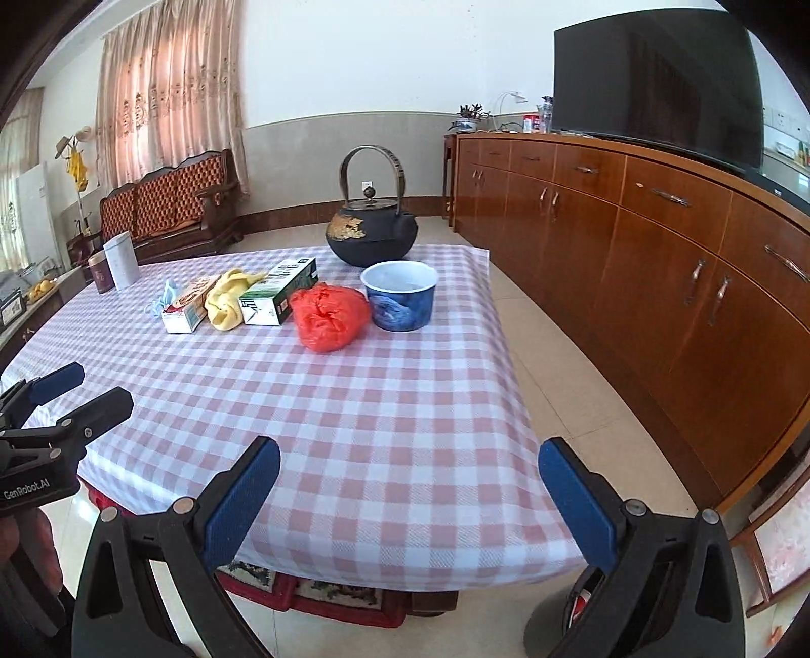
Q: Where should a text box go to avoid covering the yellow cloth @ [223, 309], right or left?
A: right
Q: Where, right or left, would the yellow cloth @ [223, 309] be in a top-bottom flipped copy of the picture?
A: left
